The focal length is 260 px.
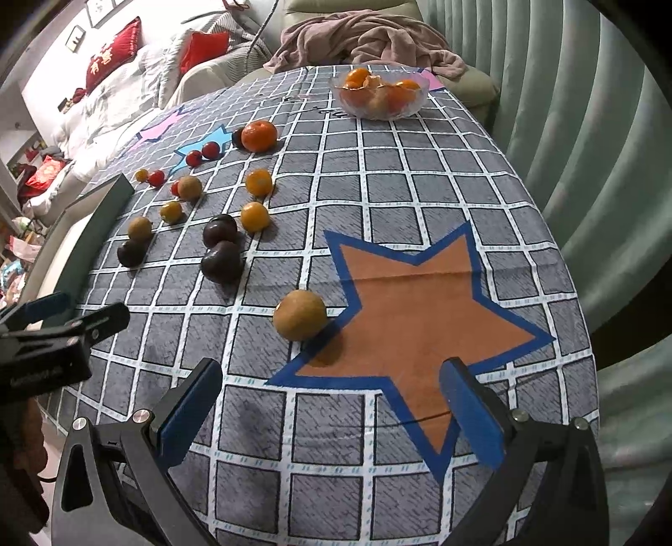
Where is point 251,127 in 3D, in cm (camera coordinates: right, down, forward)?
(-8.2, -16.7, 22.4)

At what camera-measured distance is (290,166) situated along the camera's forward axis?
0.220 metres

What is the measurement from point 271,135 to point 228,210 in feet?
0.334

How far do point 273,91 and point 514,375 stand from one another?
0.545m

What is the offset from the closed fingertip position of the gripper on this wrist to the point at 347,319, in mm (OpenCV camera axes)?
(8, -19, 10)

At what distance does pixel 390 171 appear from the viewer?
0.202m

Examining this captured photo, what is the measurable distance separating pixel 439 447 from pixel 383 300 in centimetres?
8.5

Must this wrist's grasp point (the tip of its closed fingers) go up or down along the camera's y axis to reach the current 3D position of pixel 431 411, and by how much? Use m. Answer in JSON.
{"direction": "down", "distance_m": 0.024}

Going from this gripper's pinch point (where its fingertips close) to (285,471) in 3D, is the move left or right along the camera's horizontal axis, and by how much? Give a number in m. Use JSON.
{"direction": "left", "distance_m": 0.022}

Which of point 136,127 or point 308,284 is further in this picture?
point 136,127

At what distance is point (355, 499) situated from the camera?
0.090 meters

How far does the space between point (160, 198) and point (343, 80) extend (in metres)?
0.273

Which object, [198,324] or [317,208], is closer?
[198,324]

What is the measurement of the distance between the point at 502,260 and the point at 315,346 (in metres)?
0.133

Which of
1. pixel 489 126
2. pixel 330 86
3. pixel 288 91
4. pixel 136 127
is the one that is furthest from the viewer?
pixel 136 127

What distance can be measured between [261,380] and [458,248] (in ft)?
0.473

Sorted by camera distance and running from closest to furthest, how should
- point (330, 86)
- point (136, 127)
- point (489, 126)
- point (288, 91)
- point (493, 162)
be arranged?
point (493, 162) < point (330, 86) < point (288, 91) < point (489, 126) < point (136, 127)

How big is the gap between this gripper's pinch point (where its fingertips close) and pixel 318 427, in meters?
0.036

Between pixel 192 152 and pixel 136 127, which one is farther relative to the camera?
pixel 136 127

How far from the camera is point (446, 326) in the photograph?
130 mm

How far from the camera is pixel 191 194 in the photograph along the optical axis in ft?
0.687

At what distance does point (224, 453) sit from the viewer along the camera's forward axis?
4.15 inches

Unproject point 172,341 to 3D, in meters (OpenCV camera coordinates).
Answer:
(-0.103, 0.036, 0.145)

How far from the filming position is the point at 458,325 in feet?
0.422

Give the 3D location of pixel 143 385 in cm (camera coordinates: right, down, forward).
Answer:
(-12.5, 6.6, 13.1)

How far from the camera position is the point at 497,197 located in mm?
173

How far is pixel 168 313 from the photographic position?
0.155 m
